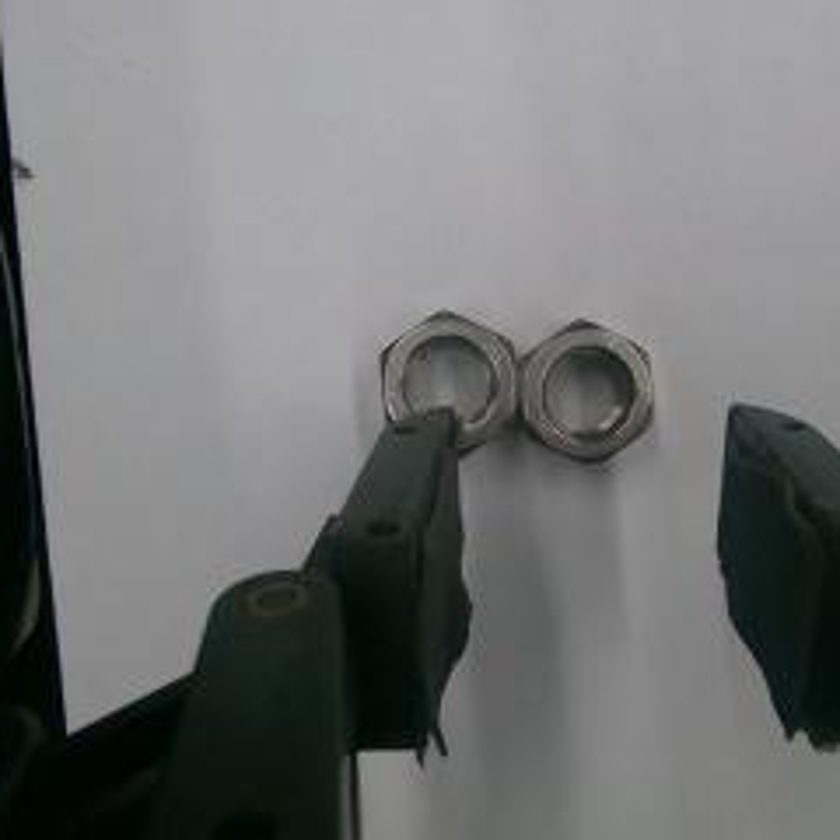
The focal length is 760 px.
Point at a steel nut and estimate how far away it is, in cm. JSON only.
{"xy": [586, 446], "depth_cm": 12.0}
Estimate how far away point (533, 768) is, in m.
0.133
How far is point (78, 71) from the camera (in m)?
0.122
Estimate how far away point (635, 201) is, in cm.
13.1
